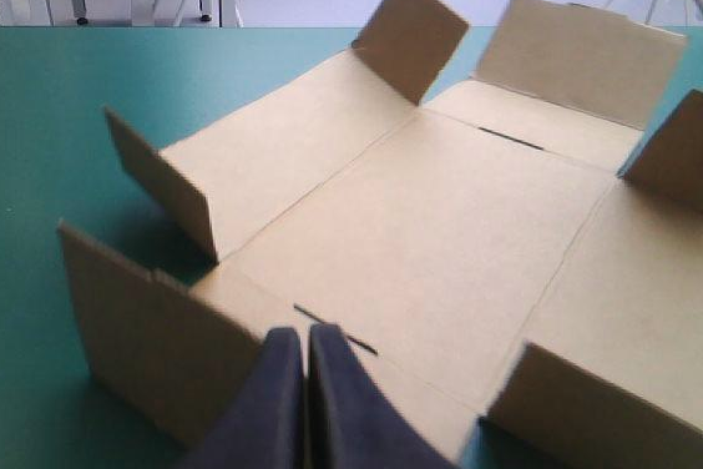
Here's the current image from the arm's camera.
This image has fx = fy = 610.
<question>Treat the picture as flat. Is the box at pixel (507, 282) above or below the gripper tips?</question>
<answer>In the picture, the box at pixel (507, 282) is above the gripper tips.</answer>
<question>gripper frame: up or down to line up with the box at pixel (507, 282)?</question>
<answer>It's down.</answer>
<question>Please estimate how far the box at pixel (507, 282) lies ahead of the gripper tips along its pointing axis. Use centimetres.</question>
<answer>25.2 centimetres more.</answer>
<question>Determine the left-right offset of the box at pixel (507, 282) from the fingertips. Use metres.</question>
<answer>Best guess: 0.134 metres to the right.</answer>
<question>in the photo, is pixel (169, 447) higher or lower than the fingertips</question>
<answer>Pixel (169, 447) is lower in the photo.</answer>
